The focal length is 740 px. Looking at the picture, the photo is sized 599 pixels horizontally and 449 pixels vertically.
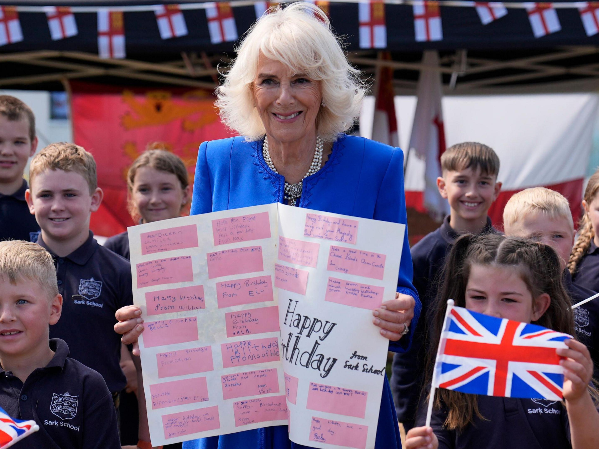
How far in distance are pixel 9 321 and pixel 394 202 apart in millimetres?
1282

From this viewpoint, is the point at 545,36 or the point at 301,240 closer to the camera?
the point at 301,240

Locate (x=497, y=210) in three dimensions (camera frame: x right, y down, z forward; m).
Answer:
(2.18, -0.15, 8.18)

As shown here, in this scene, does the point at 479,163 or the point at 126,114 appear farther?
the point at 126,114

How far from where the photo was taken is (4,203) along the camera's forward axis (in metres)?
3.89

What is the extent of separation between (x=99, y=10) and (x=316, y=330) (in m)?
4.21

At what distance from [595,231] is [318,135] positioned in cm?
210

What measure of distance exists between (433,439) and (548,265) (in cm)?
84

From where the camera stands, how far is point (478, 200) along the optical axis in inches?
152

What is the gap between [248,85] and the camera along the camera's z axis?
232cm

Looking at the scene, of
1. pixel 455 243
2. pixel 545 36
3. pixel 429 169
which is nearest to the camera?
pixel 455 243

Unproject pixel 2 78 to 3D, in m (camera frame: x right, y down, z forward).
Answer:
(-3.24, -1.59, 8.07)

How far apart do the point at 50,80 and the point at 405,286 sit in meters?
6.98

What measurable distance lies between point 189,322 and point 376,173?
73cm

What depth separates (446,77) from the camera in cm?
841

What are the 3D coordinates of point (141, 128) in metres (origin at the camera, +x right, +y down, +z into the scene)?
(-1.71, -1.04, 8.01)

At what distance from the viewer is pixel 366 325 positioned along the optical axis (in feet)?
6.97

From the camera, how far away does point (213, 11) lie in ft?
18.2

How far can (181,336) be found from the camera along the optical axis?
2255 mm

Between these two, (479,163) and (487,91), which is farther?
(487,91)

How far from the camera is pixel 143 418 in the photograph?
3168 mm

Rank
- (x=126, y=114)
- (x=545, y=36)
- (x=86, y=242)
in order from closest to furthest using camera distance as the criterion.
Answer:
(x=86, y=242) < (x=545, y=36) < (x=126, y=114)

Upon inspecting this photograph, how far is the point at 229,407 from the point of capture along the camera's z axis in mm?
2248
